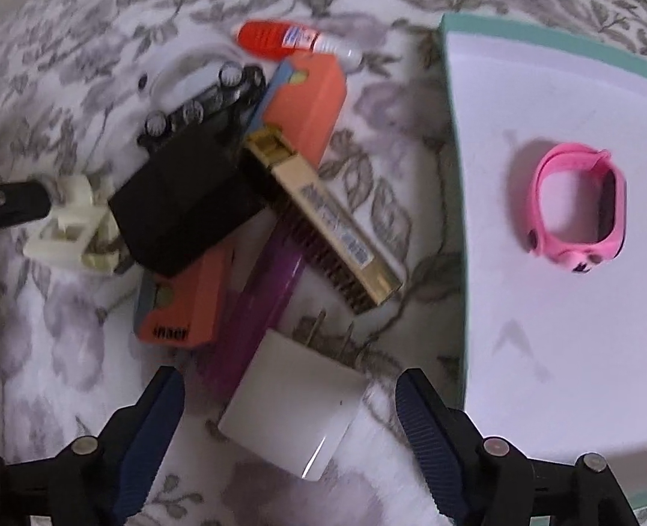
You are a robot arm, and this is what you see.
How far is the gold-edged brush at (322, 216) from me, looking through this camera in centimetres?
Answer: About 13.3 cm
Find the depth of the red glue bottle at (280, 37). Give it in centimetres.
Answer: About 18.3 cm
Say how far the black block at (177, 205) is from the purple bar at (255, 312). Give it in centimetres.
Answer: About 5.3 cm
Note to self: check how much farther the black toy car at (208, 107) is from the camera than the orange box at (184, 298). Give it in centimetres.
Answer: About 2.1 cm
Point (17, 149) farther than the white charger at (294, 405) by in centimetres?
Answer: About 10.7 cm
